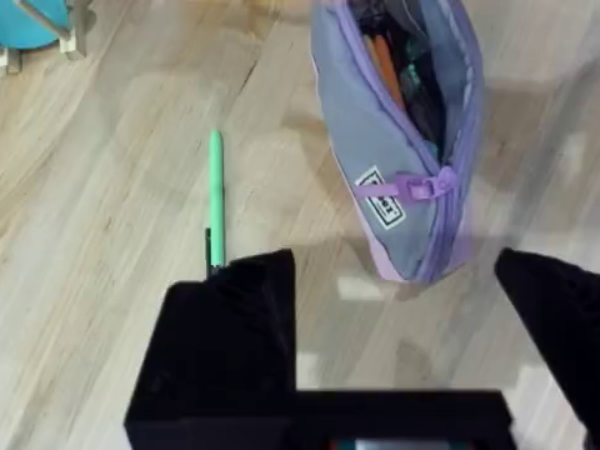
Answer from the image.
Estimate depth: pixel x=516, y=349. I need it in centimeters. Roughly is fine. 32
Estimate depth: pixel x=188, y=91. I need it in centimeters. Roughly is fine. 39
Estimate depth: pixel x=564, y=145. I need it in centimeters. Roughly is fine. 34
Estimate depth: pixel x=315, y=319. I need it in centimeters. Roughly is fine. 35
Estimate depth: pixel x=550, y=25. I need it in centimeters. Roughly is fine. 35
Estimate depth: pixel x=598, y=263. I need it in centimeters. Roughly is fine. 32
